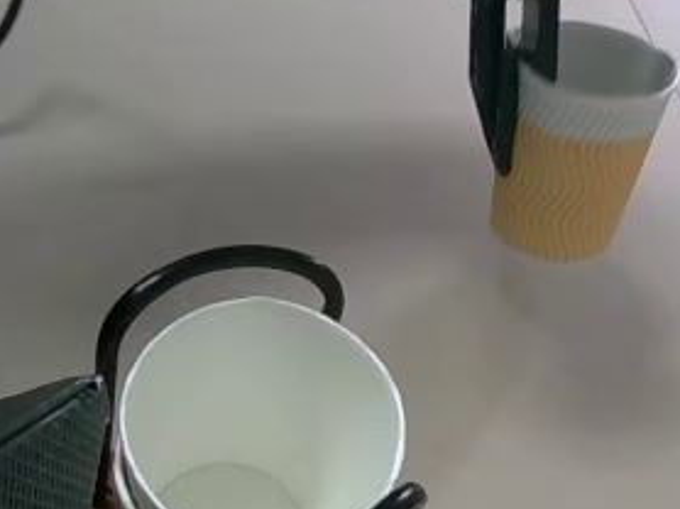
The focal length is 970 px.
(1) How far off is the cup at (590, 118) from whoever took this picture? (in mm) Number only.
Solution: 373
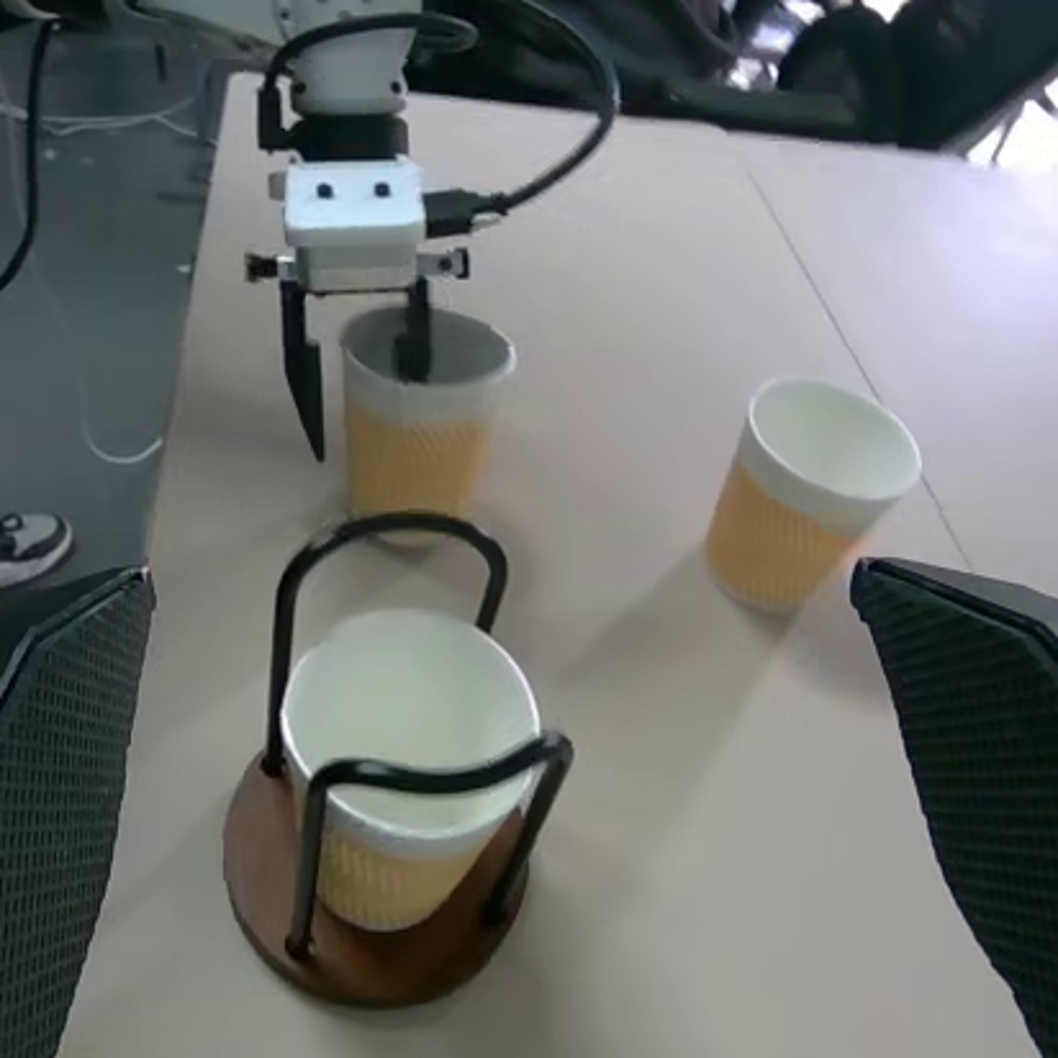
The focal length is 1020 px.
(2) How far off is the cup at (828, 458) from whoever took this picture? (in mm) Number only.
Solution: 460
